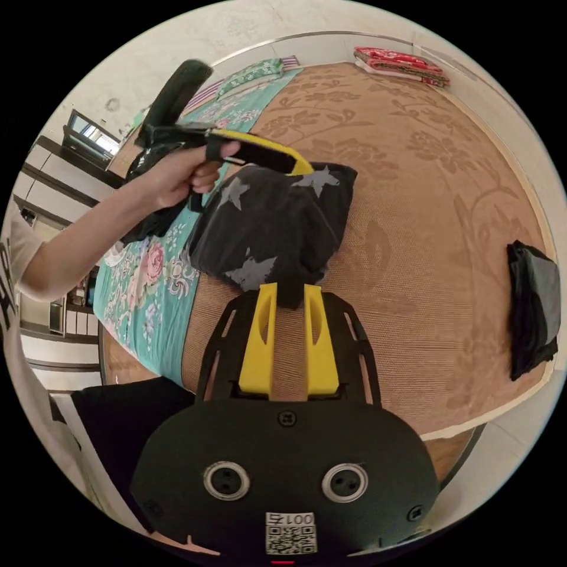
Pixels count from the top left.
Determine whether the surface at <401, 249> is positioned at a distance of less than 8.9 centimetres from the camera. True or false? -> false
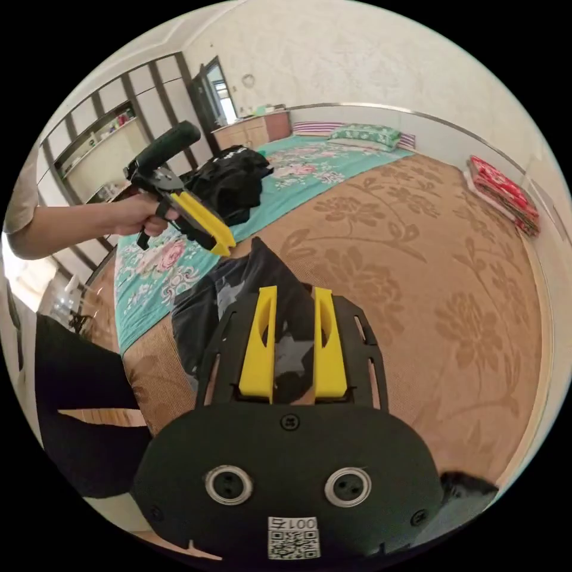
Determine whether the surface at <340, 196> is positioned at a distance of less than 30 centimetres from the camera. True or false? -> false
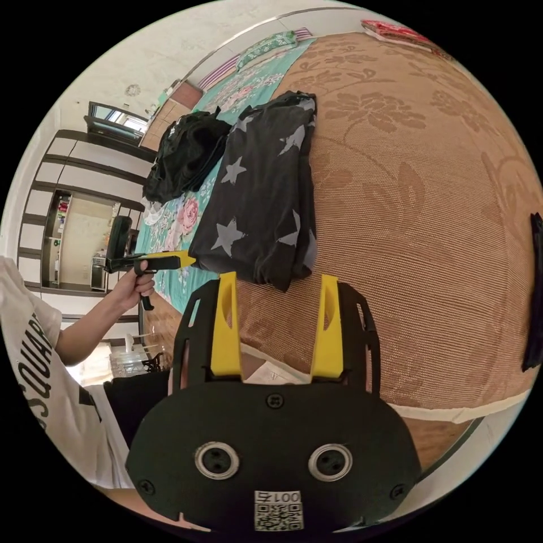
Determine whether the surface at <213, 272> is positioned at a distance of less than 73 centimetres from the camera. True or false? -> true
